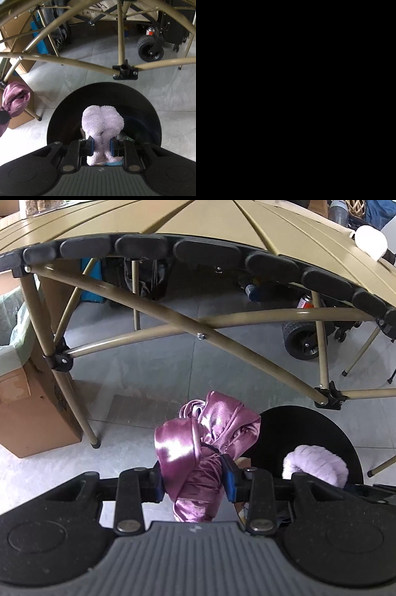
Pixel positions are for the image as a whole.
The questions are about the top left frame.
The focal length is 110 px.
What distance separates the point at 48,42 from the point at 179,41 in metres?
1.035

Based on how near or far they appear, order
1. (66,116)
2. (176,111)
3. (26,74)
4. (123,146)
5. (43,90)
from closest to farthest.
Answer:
(123,146), (66,116), (176,111), (43,90), (26,74)

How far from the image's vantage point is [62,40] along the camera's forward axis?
0.636 m

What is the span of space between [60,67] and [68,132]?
60.2 cm

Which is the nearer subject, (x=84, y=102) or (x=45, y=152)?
(x=45, y=152)

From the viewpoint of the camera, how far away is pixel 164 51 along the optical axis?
2.359ft

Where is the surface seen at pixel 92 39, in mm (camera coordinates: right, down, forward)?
(-53, -529, 915)

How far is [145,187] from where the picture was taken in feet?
0.116

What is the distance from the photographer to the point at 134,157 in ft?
0.204

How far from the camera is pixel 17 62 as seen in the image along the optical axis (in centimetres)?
21.1

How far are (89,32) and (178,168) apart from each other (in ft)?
3.993

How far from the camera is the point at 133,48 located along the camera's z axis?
75.9 centimetres

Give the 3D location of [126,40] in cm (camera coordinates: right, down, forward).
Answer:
(23.2, -49.3, 84.1)

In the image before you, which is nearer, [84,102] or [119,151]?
[119,151]

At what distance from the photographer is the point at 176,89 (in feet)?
1.723

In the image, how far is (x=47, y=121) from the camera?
531 millimetres

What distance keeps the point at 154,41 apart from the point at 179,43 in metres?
0.379

